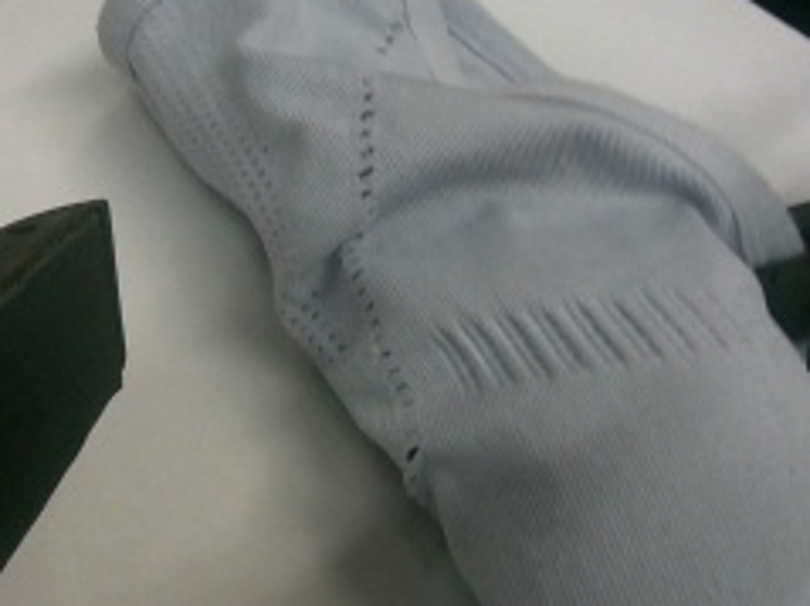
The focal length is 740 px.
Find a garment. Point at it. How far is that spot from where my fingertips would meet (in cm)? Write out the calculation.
Where the fingertips would meet: at (464, 250), depth ~ 11.2 cm
Garment: at (520, 231), depth ~ 15.6 cm
Forward = object depth - fingertip depth = 15.6 - 11.2 = 4.4 cm
Right of the fingertips ~ 1.6 cm
Down from the fingertips ~ -0.1 cm
Total distance = sqrt(forward**2 + right**2 + down**2) = sqrt(4.4**2 + 1.6**2 + (-0.1)**2) = 4.7 cm
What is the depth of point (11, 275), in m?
0.073
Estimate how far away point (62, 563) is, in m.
0.146
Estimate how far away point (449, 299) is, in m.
0.151
